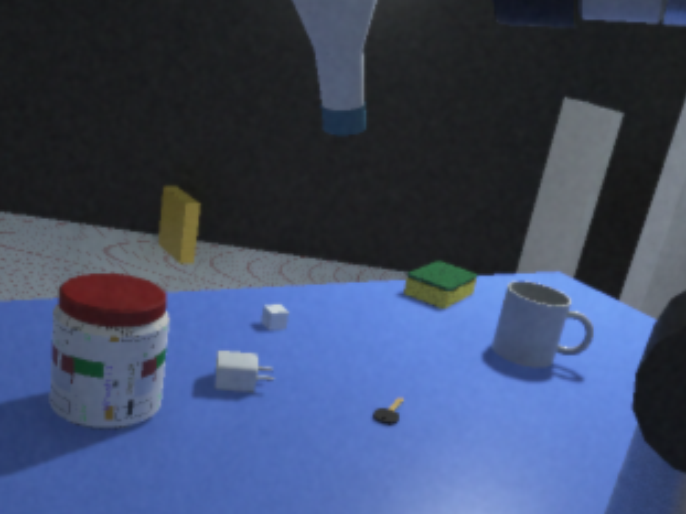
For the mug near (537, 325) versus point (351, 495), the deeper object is the mug near (537, 325).
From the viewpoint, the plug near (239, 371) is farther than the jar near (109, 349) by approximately 108 millimetres.
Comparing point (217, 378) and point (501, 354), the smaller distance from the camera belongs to point (217, 378).
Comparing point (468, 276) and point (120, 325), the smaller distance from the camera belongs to point (120, 325).
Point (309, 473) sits 591 millimetres from the camera.
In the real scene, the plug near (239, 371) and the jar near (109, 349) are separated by 139 millimetres, point to point.
